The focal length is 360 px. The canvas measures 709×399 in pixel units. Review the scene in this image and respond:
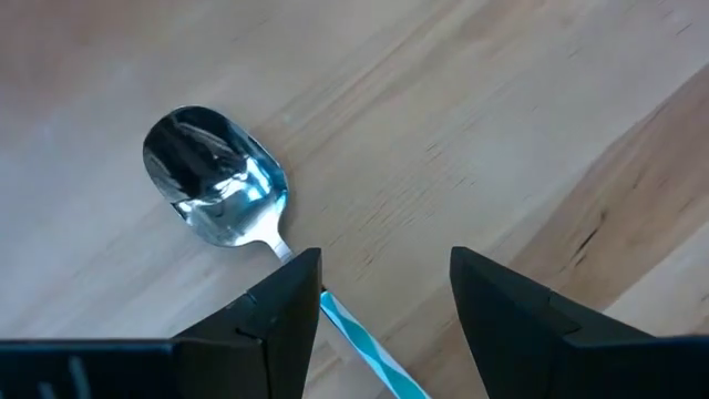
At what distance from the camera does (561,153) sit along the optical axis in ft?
0.433

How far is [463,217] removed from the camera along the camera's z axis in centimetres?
12.9

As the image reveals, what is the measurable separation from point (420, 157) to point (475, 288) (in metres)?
0.057

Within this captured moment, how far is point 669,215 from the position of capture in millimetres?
132

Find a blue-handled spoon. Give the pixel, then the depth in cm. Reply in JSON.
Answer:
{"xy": [216, 191], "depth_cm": 11.6}

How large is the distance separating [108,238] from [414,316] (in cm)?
11.1

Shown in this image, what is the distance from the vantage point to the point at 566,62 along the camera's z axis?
0.441 ft

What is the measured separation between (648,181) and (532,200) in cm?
4.5

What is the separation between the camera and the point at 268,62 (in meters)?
0.131

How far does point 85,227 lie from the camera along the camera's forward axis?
0.125 metres

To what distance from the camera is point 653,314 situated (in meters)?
0.129

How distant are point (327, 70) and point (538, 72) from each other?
7.9cm

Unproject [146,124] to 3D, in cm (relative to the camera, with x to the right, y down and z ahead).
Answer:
(-7.5, -2.8, 12.8)

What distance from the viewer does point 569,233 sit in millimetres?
130

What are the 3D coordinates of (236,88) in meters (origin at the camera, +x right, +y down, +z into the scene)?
(-0.044, -0.042, 0.130)
